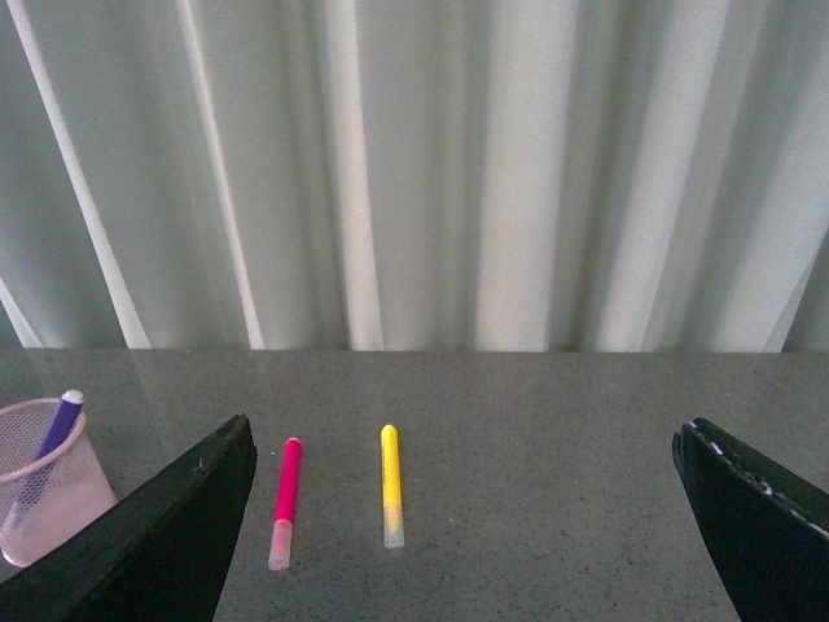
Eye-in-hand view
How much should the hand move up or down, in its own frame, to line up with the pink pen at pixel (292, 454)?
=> In the gripper frame, the vertical correction needed to align with the pink pen at pixel (292, 454) is 0.282 metres down.
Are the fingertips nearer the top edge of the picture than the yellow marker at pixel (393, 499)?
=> Yes.
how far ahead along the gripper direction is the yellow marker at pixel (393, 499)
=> About 0.223 metres along the axis.
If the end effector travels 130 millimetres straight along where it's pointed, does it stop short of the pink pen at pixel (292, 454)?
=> Yes
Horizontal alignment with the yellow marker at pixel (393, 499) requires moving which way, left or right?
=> Easy: left.
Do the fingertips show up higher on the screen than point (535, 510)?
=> Yes.
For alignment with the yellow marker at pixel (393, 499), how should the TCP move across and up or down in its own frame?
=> The gripper should go 0.027 metres left and 0.280 metres down.
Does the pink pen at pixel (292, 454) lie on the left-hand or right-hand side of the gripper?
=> Looks like left.
